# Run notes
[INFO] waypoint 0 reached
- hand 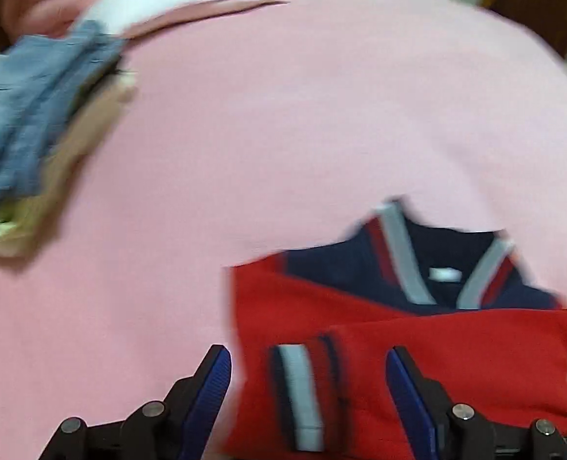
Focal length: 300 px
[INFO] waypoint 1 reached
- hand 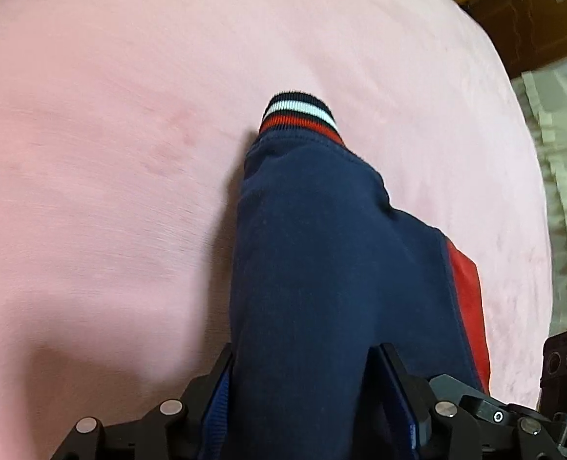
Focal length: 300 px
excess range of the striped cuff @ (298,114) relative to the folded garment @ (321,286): 0.055 m
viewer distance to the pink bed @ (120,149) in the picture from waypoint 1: 0.153 m
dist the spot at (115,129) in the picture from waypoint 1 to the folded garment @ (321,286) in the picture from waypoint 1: 0.149 m
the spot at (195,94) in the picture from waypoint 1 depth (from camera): 0.183 m
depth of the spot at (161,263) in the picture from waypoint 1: 0.147 m
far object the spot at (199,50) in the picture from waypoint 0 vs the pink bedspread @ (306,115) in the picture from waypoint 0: The spot at (199,50) in the picture from waypoint 0
